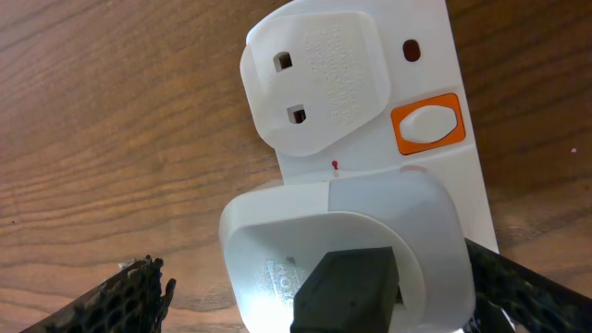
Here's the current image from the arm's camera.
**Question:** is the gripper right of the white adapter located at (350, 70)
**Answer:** no

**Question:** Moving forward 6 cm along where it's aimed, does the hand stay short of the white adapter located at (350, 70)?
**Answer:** no

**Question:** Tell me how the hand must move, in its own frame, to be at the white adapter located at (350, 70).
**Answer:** right: 1.8 cm, up: 5.9 cm, forward: 2.4 cm

